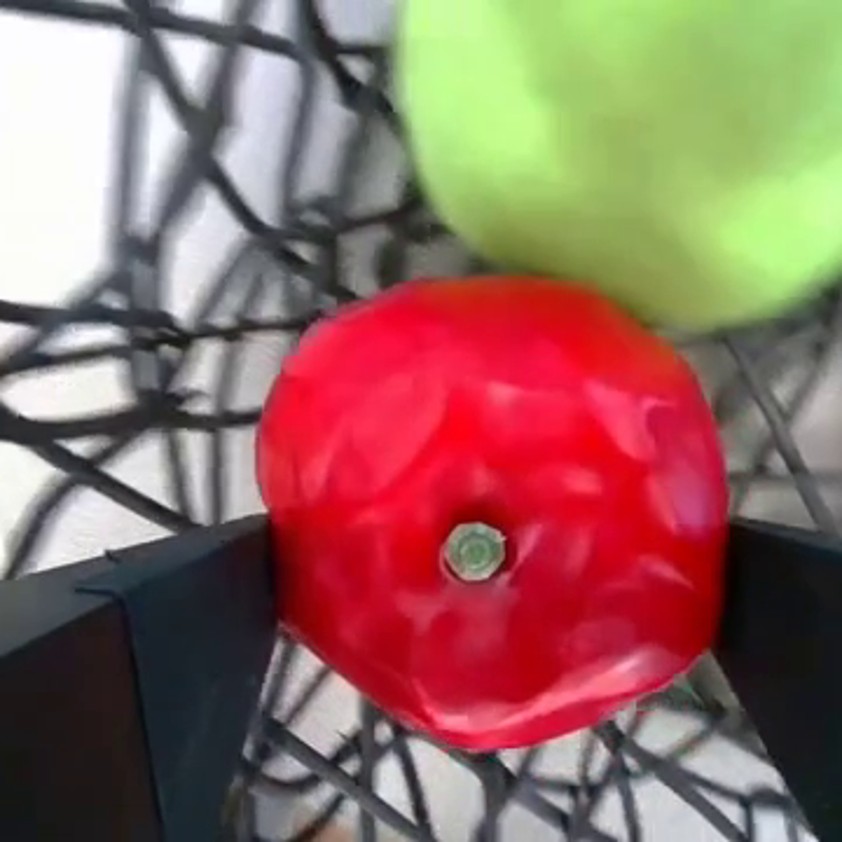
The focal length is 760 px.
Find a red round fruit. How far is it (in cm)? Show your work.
Pixel: (480, 506)
Opposite edges: (461, 279), (533, 745)
Apparent span = sqrt((533 - 461)^2 + (745 - 279)^2) = 472 px
Physical span ≈ 6.0 cm
Depth = focal length * physical span / apparent span = 760 * 6.0 / 472 = 9.7 cm
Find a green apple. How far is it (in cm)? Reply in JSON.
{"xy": [691, 141], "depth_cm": 8.4}
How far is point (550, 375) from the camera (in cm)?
8.9
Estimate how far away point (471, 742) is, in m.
0.10
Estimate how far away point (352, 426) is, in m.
0.09
